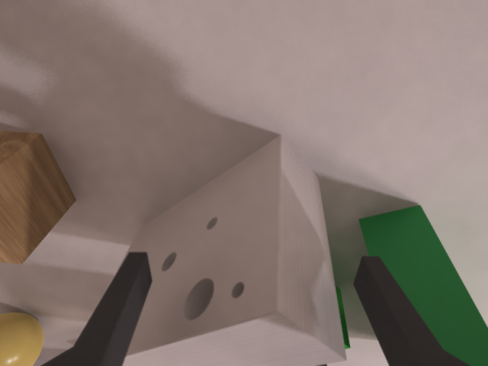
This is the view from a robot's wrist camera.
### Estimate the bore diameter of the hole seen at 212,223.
7 mm

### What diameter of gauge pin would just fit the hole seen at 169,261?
10 mm

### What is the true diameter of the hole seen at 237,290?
5 mm

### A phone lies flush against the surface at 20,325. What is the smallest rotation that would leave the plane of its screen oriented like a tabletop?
63 degrees

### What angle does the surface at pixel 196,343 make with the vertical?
90 degrees

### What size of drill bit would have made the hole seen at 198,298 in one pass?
14 mm

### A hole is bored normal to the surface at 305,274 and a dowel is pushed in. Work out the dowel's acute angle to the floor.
0 degrees

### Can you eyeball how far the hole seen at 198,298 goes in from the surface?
9 mm

